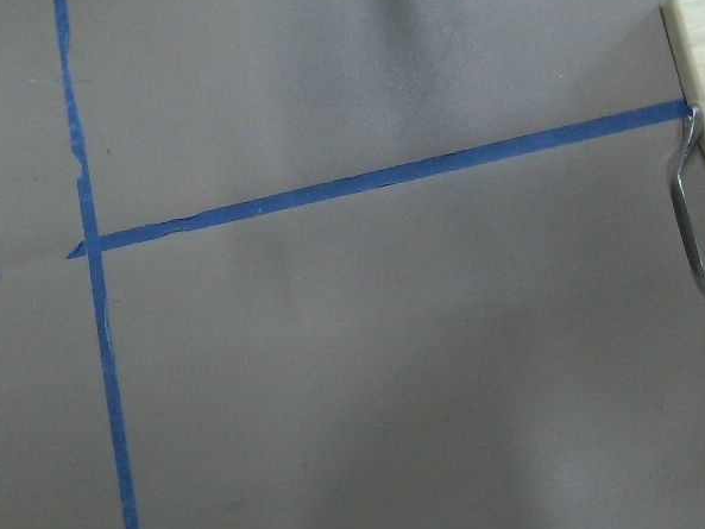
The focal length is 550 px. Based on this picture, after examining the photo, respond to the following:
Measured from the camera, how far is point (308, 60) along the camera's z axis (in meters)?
0.331

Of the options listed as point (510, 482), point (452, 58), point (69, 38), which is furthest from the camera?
point (69, 38)

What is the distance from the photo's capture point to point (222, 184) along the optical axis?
0.337 m

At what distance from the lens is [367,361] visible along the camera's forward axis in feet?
1.028

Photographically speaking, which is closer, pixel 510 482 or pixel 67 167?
pixel 510 482

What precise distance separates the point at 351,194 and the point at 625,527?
9.06 inches

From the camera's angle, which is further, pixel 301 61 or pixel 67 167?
pixel 67 167

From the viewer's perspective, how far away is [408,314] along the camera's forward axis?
0.310 metres

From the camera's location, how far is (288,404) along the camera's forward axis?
0.321 m

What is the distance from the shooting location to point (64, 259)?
13.98 inches

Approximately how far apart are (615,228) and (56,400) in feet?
1.148

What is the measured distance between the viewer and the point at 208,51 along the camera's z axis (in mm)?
344

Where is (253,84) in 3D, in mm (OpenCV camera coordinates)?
(-60, -110, 337)

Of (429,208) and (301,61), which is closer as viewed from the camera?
(429,208)

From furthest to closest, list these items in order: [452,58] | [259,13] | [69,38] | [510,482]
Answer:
1. [69,38]
2. [259,13]
3. [452,58]
4. [510,482]

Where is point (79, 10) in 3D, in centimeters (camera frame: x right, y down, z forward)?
(-18.1, -16.8, 36.5)

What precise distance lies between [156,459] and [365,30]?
28.7 cm

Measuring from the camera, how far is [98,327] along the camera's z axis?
0.348 meters

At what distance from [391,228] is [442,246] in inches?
1.21

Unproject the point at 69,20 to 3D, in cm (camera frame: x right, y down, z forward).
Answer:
(-18.8, -16.2, 36.6)

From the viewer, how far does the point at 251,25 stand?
1.115 feet

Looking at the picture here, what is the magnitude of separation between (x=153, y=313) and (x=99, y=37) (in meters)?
0.185

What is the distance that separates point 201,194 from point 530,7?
0.720 feet
